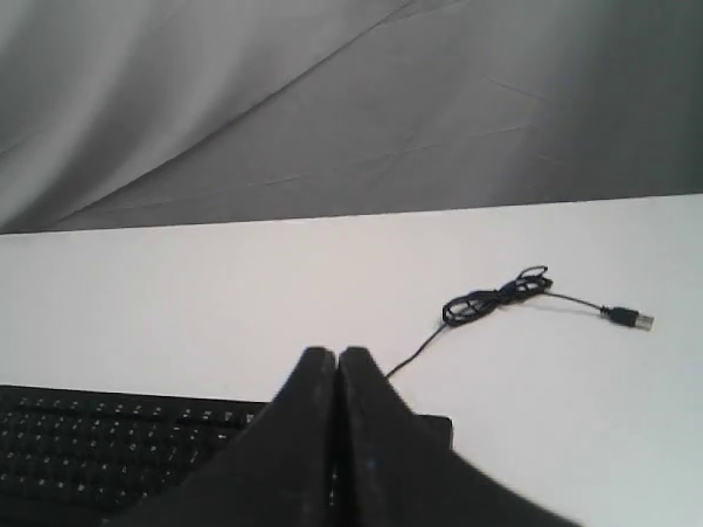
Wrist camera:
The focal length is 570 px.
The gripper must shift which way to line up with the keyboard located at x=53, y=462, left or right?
Left.
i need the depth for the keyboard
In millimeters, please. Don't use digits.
Four hundred sixty-five millimetres.
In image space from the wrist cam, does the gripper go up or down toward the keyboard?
Down.
